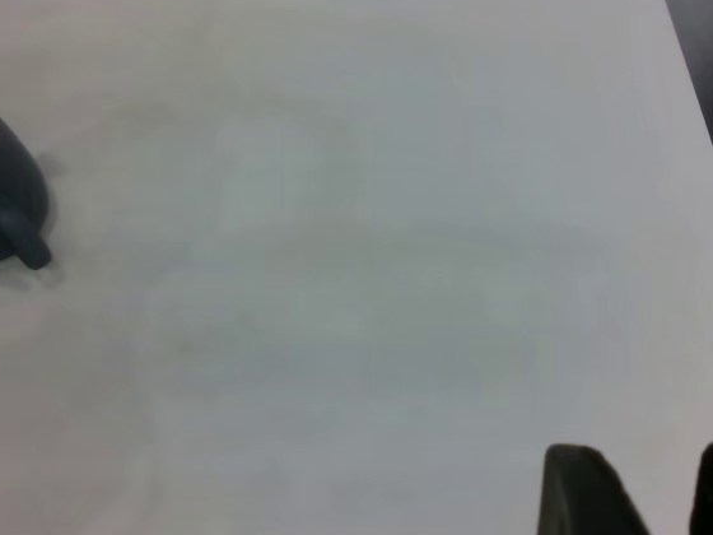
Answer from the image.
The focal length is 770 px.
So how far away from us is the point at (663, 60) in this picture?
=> That's 694 mm.
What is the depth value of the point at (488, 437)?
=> I'd estimate 504 mm.
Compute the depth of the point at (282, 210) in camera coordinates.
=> I'd estimate 588 mm.
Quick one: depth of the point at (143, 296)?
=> Roughly 543 mm.
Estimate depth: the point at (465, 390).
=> Looks like 521 mm.
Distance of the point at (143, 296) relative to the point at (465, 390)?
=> Estimated: 233 mm.
